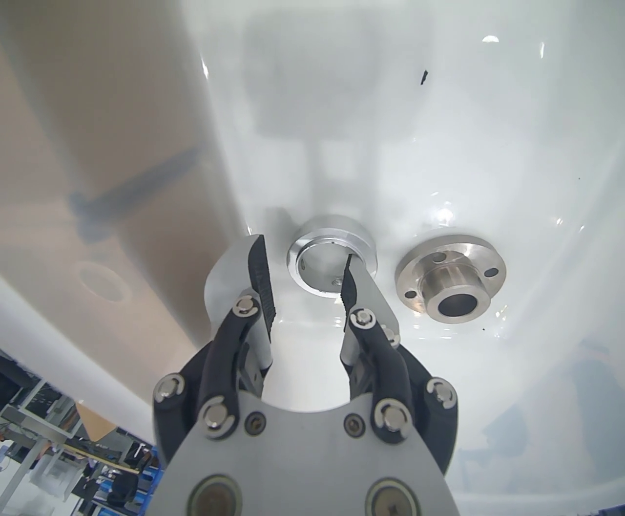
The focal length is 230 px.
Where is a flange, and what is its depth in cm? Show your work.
Pixel: (450, 276)
Endpoints: (432, 317), (467, 235)
Size in pixels = √((467 − 432)² + (317 − 235)²) = 89 px
Physical size ≈ 4.6 cm
Distance = focal length × physical size / size in pixels = 230 × 4.6 / 89 = 11.9 cm
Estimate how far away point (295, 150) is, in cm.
10.4
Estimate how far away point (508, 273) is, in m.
0.13
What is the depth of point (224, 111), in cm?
9.8
